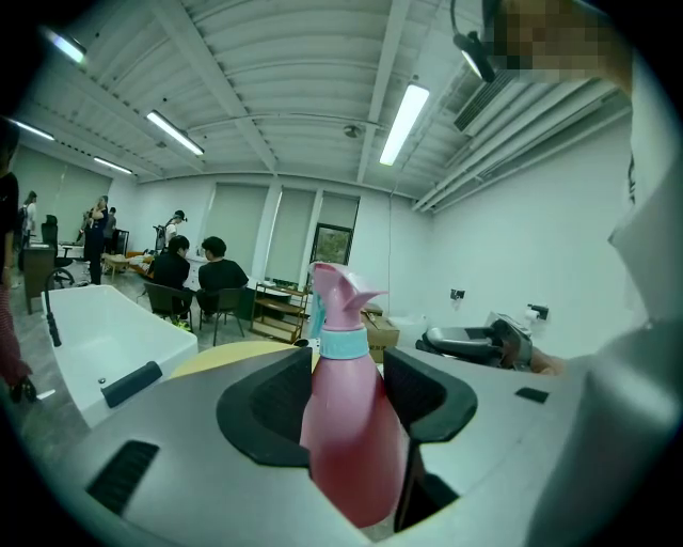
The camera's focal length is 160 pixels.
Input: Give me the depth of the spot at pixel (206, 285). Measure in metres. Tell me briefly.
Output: The camera is 1.39 meters from the spot at pixel (206, 285).
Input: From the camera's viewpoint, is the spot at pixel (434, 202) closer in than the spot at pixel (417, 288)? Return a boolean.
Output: true
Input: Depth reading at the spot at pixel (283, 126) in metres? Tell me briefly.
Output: It's 1.63 meters away.
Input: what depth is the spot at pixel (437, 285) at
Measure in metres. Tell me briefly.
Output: Looks like 2.41 meters.
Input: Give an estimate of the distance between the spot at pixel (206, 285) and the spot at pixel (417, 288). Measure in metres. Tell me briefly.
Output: 3.22 meters or so.
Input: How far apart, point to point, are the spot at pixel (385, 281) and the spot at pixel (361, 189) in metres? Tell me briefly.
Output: About 1.82 meters apart.
